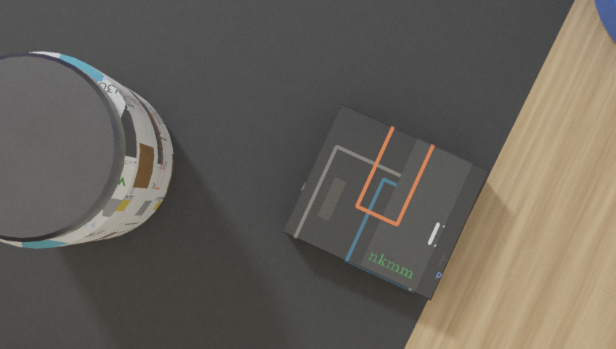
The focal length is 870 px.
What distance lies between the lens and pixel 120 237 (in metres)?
0.492

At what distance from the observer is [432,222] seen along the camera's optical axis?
1.513ft

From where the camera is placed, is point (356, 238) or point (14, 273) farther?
point (14, 273)

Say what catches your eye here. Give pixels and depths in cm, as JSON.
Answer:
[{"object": "box", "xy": [386, 201], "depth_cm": 46.2}]

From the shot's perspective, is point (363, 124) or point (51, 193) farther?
point (363, 124)

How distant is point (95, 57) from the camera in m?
0.495

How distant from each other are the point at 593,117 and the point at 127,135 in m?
0.263

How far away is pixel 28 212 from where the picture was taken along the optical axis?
1.208ft

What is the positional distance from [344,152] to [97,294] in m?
0.161

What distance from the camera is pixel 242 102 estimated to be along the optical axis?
1.619 feet

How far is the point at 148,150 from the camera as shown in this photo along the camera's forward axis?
415mm

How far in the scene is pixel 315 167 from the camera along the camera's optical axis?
1.519 ft

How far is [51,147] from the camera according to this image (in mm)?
369

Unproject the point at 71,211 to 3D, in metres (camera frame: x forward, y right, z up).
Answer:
(0.368, -0.100, -0.015)

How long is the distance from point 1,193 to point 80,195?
34 mm

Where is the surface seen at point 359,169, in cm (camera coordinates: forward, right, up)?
(46.3, 2.7, 0.3)

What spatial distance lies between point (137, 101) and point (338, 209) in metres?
0.118

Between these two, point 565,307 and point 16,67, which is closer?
point 16,67
